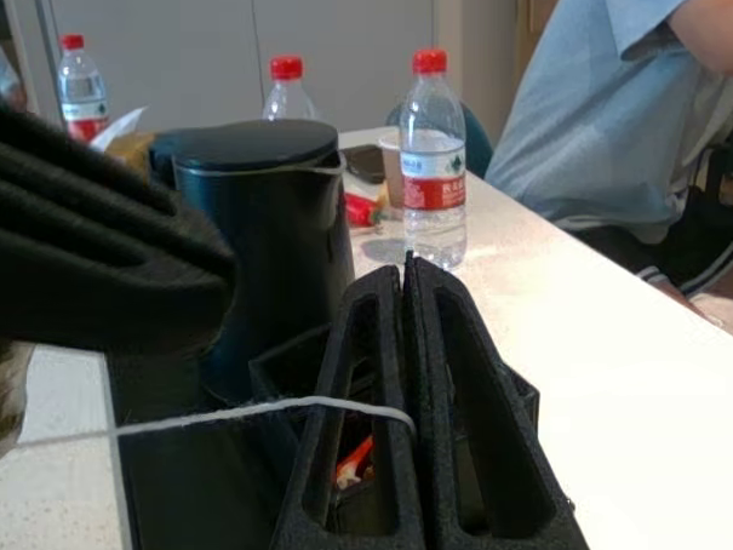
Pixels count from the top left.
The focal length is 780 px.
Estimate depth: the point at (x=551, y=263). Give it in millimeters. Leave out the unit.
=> 787
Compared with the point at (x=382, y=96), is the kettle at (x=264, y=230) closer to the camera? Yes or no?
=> yes
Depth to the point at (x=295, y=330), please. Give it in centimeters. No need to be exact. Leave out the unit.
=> 56
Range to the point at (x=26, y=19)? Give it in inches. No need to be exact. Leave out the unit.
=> 85
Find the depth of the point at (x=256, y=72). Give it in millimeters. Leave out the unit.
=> 2145
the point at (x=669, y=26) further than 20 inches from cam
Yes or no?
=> yes
